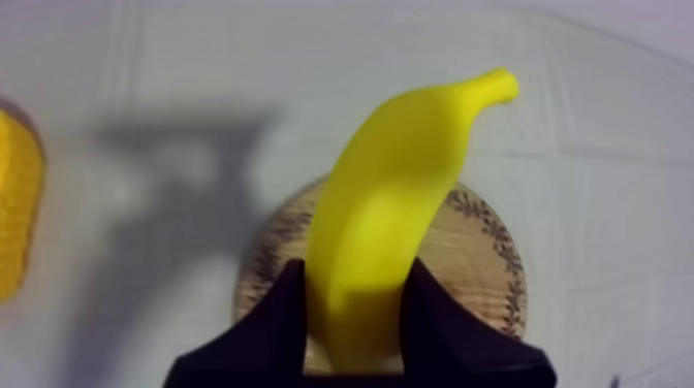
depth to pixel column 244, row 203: 39 cm
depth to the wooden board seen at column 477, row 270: 43 cm
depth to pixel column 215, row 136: 39 cm
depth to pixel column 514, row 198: 46 cm
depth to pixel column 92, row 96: 36 cm
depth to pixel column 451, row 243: 43 cm
